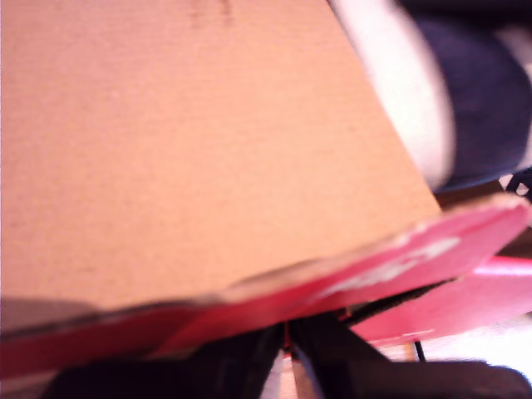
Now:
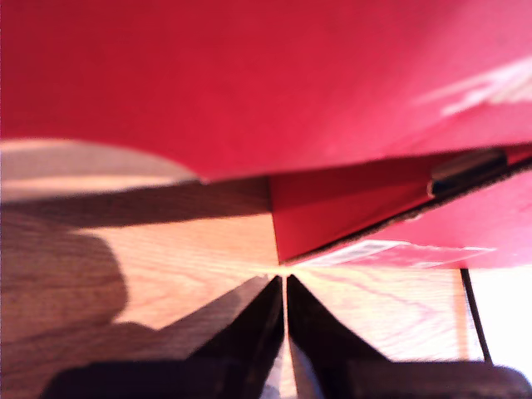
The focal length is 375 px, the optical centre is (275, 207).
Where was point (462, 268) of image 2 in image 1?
[412, 341]
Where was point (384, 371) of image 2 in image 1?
on the gripper
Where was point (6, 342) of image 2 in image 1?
out of view
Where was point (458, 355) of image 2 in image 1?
out of view
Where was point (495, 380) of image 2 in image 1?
on the gripper
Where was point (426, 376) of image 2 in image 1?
on the gripper
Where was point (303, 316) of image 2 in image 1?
on the gripper
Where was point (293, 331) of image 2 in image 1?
on the gripper
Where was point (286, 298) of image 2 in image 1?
on the gripper
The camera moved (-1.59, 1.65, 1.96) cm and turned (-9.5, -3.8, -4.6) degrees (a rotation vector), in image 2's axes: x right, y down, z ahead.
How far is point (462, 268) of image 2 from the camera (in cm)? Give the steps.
In image 1: (412, 341)
Lens distortion: small
With the camera's turn undone = (412, 341) rotated by (9.5, 3.8, 4.6) degrees = (425, 288)
Parallax in x = 425 - 462 = -37 px
Pixels from centre = 425 - 275 = 150 px
Depth = (focal length × move right - pixels from centre × move ahead) / parallax = (375 × (-1.59) - 150 × 1.96) / (-37) = (-596.25 - 294) / (-37) = -890.25 / (-37) = 24.1 cm
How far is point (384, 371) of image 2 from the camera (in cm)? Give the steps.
In image 1: it moves with the camera, so can't triangulate
Estimated depth ≈ 5.5 cm
